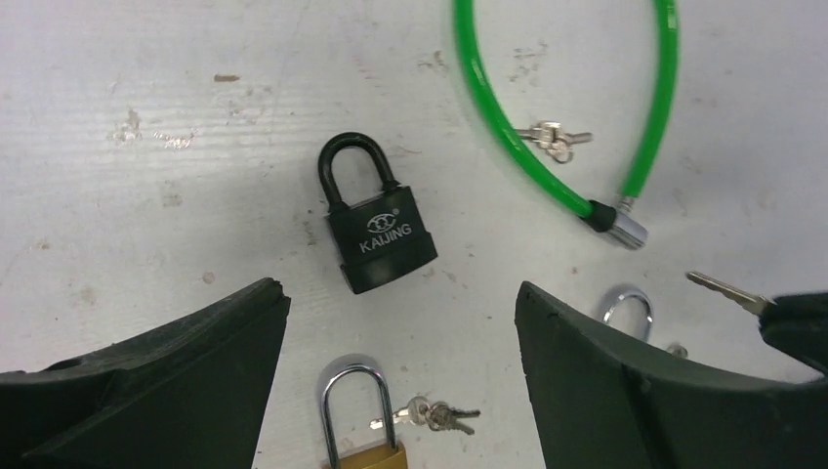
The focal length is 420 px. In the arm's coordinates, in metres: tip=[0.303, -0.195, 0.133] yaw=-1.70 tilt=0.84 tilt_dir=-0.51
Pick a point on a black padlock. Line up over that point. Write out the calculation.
Black padlock: at (376, 230)
Where the gripper would land: (339, 249)
Gap right in the image ≈ 0.021 m
Gap up in the image ≈ 0.011 m
Image right, in the arm's axes = (cos(yaw), sin(yaw)) = (cos(-1.70), sin(-1.70)) = (-0.129, -0.992)
Image up, in the arm's axes = (-sin(yaw), cos(yaw)) = (0.992, -0.129)
Move = gap right × image right + gap up × image up = 0.021 × (-0.129, -0.992) + 0.011 × (0.992, -0.129) = (0.008, -0.022) m
New position = tip + move = (0.303, -0.195) + (0.008, -0.022) = (0.311, -0.217) m
Distance to move = √(0.008² + (-0.022)²) = 0.023 m
Lined up before moving (within 0.02 m)? 0.023 ≥ 0.02, so no
